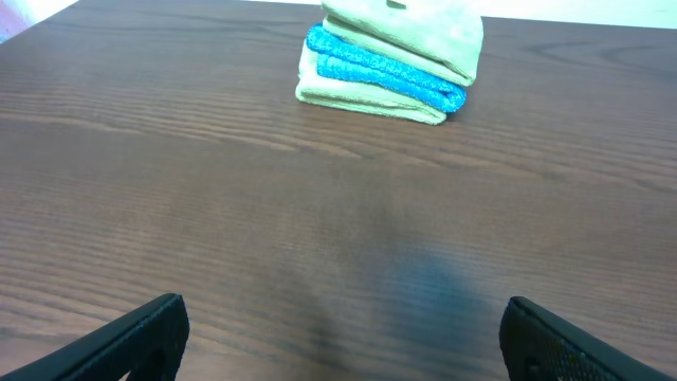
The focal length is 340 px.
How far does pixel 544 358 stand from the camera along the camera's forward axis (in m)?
0.08

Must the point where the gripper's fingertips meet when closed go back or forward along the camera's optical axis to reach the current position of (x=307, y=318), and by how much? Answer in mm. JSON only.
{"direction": "forward", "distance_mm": 125}

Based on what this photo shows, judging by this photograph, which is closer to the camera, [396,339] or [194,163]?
[396,339]

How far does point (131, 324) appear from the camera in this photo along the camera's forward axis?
7.3 centimetres

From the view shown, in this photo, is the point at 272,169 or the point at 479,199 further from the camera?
the point at 272,169

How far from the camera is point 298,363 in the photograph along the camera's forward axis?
0.662 ft

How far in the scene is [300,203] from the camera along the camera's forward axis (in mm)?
282

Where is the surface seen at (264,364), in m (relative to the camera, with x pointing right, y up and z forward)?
(-0.045, -0.102, 0.201)

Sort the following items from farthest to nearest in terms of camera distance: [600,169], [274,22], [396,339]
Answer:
[274,22] > [600,169] > [396,339]

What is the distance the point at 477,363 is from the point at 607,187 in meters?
0.20

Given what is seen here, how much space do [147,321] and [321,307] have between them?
0.16 meters

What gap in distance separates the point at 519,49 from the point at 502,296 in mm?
371

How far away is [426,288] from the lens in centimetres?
23.3

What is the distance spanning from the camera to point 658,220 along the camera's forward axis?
0.27 metres

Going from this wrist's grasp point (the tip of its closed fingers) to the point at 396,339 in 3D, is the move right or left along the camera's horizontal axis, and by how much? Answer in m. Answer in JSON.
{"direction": "right", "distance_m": 0.035}

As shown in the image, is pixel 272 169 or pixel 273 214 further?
pixel 272 169

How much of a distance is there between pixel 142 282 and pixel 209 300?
0.171 ft

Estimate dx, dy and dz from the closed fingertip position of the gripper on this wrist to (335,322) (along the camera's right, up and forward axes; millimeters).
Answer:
(-2, -49, 123)

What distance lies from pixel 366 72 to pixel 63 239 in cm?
28.4

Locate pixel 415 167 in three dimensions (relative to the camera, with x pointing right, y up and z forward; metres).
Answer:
(0.067, 0.021, 0.309)

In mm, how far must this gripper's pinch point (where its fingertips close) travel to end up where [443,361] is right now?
141

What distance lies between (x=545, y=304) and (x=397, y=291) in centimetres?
9.8

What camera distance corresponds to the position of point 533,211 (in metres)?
0.28

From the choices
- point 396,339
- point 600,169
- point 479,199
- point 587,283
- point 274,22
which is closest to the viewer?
point 396,339

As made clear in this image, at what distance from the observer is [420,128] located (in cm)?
34.6

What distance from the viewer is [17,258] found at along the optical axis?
0.25 meters

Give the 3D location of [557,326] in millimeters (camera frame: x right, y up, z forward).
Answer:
(47, -29, 73)
